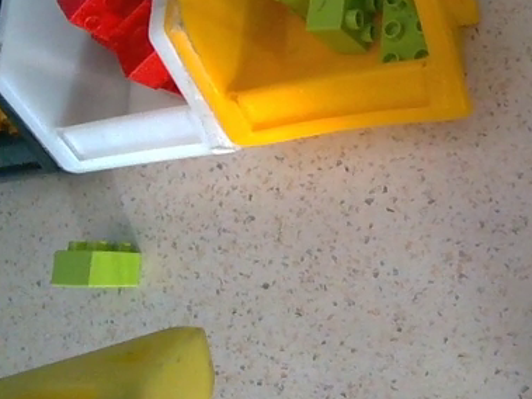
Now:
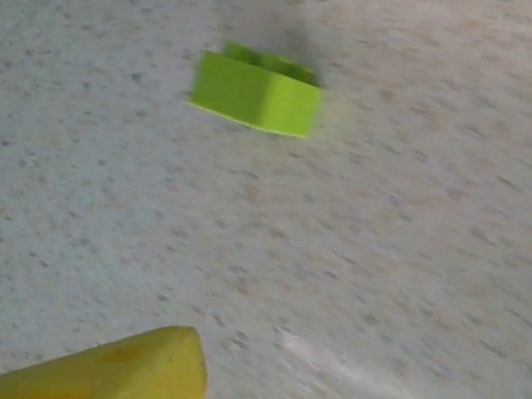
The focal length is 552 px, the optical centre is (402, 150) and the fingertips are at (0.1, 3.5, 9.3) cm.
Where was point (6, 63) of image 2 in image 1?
out of view
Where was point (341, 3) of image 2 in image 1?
[143, 198]
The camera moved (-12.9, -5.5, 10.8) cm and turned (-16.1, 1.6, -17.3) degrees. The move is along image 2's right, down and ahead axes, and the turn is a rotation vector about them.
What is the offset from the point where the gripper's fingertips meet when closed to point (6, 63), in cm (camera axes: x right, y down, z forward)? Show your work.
In image 1: out of view, so can't triangulate
Depth ≈ 26.0 cm
Right of the camera ≈ -18.9 cm
Down from the camera ≈ -4.1 cm
Offset = (right, down, depth) - fingertips = (-18.9, -4.1, 26.0) - (0.1, 3.5, 9.3) = (-19.0, -7.6, 16.7) cm
Between the fingers? no
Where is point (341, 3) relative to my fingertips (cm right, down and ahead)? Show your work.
In image 1: (143, 198)
Lens distortion: small
With the camera's turn undone = (143, 198) rotated by (16.1, -1.6, 17.3) degrees = (136, -43)
Disparity in x = 136 - 341 = -205 px
Pixels from centre = 136 - 402 = -266 px
Depth = (focal length * move right - pixels from centre * move ahead) / disparity = (552 * (-12.9) - (-266) * 10.8) / (-205) = (-7120.8 - (-2872.8)) / (-205) = -4248 / (-205) = 20.7 cm
Right of the camera = (x - centre x) * depth / focal length = (341 - 402) * 20.7 / 552 = -2.3 cm
Down from the camera = (y - centre y) * depth / focal length = (3 - 150) * 20.7 / 552 = -5.5 cm
Offset = (right, down, depth) - fingertips = (-2.3, -5.5, 20.7) - (0.1, 3.5, 9.3) = (-2.4, -9.0, 11.4) cm
Between the fingers? no
